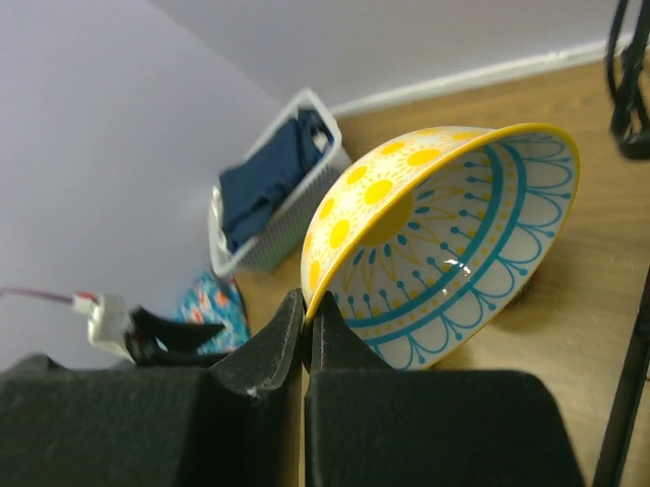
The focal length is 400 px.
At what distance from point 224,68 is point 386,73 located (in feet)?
1.283

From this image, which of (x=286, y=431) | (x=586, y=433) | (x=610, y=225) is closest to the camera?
(x=286, y=431)

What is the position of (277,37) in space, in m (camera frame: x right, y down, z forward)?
(-0.093, -0.390, 0.739)

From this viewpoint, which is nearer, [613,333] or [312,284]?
[312,284]

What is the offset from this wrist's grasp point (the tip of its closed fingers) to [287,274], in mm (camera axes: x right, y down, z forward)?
(-70, 35, 612)

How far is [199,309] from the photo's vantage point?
32.66 inches

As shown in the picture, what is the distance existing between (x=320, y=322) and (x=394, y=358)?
0.089 m

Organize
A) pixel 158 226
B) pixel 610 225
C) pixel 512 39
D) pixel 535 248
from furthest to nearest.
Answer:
pixel 158 226 > pixel 512 39 > pixel 610 225 > pixel 535 248

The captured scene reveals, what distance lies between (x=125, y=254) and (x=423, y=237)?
0.768 metres

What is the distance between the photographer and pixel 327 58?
741mm

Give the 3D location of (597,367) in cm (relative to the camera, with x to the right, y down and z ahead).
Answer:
(24.5, 11.1, 35.7)

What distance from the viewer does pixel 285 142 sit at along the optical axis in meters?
0.733

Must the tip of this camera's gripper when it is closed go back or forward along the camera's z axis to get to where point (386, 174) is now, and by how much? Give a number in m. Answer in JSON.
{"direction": "back", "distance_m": 0.031}

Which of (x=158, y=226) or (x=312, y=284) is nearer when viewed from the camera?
(x=312, y=284)

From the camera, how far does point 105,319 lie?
0.427 meters

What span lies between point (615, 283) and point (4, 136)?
0.903m

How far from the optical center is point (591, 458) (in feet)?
1.096

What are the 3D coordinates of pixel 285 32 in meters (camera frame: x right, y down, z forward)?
(-0.076, -0.386, 0.718)

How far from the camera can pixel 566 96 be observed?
0.496m

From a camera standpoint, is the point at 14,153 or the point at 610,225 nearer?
the point at 610,225

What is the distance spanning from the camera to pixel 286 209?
0.664 meters

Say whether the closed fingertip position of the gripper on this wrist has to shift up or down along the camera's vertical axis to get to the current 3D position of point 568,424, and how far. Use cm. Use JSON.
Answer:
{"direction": "down", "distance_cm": 14.2}

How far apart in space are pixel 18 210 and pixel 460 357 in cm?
75.9

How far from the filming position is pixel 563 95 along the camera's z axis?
49.9cm

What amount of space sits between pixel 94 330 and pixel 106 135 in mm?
496

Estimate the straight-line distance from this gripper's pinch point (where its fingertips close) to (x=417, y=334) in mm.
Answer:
70

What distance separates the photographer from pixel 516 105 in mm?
545
